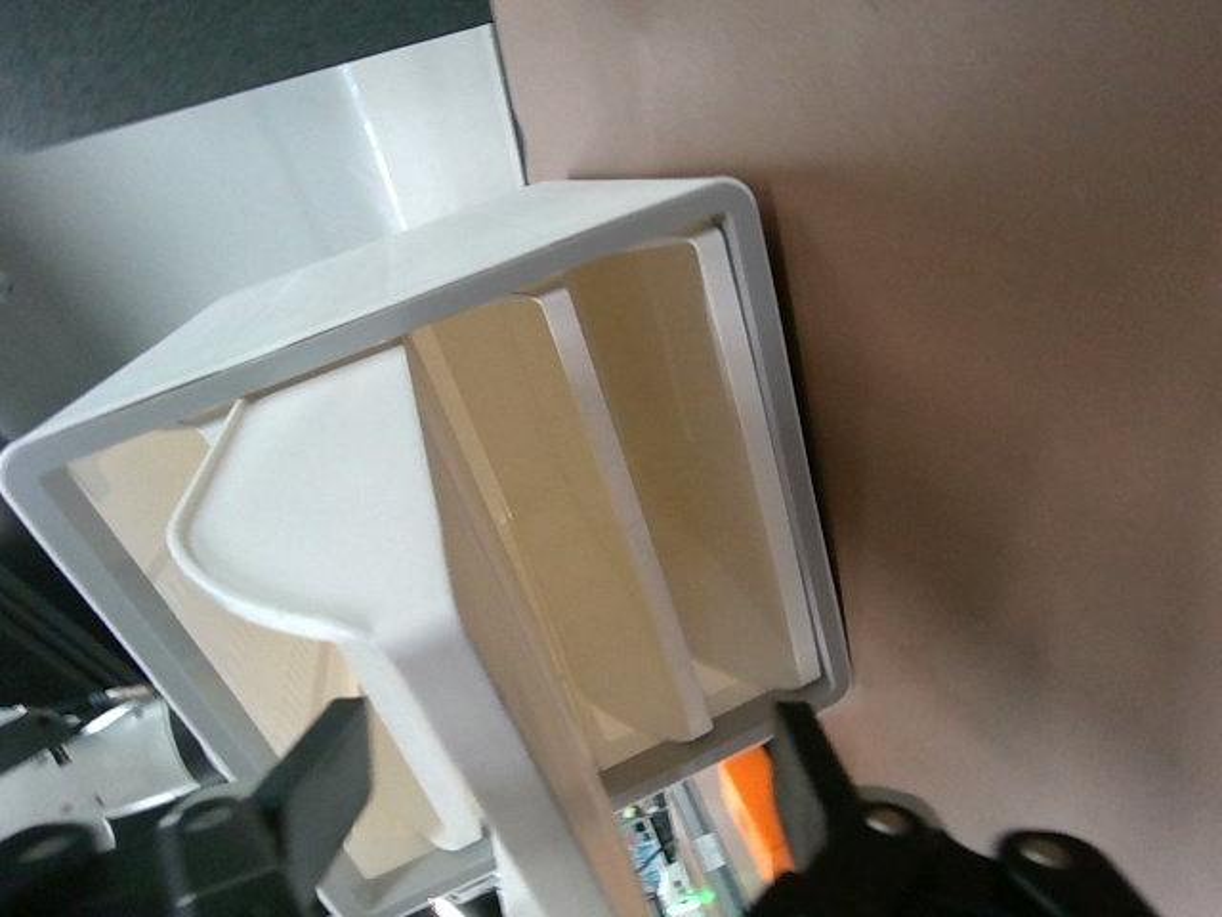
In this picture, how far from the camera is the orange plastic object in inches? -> 21 inches.
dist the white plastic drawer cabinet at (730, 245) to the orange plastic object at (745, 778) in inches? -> Approximately 15 inches.
